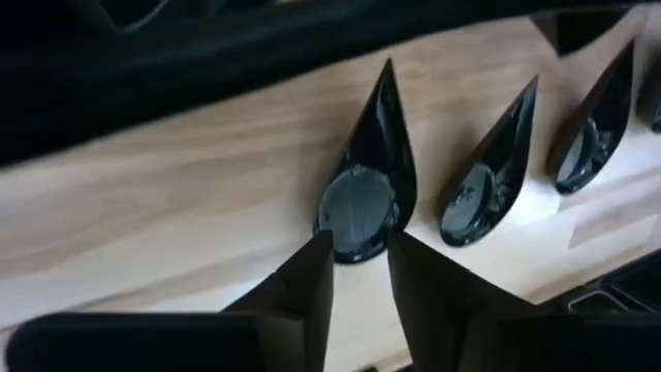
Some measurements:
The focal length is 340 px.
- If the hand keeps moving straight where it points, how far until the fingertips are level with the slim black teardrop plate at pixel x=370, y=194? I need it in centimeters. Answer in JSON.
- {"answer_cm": 3.9}
